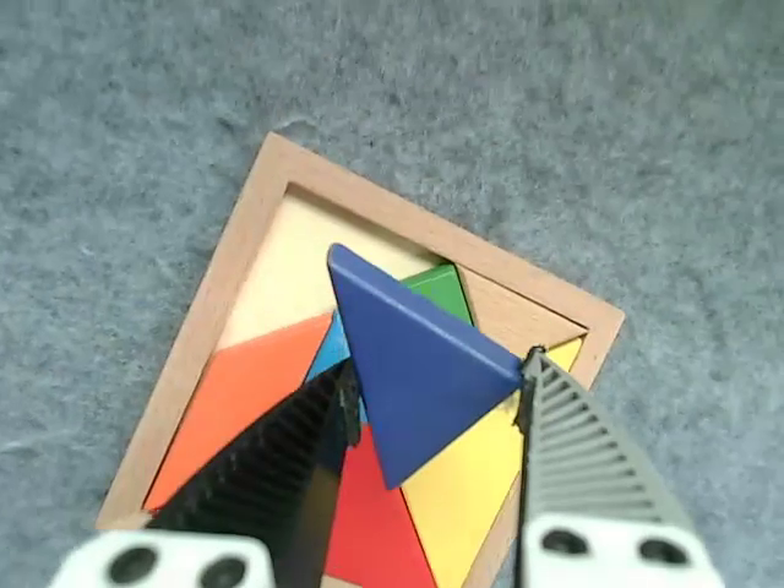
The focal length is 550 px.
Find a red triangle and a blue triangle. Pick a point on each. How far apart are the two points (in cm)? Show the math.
Red triangle: pixel (376, 551), depth ≈ 17.0 cm
Blue triangle: pixel (404, 333), depth ≈ 12.3 cm
Difference across the image ≈ 7.1 cm
Depth difference = 17.0 − 12.3 = 4.7 cm
Straight-line distance = √(difference across the image² + depth difference²) = √(7.1² + 4.7²) = 8.5 cm
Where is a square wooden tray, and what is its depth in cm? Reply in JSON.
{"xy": [551, 309], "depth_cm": 17.1}
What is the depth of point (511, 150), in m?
0.17
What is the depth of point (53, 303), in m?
0.15
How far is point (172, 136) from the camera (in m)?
0.15
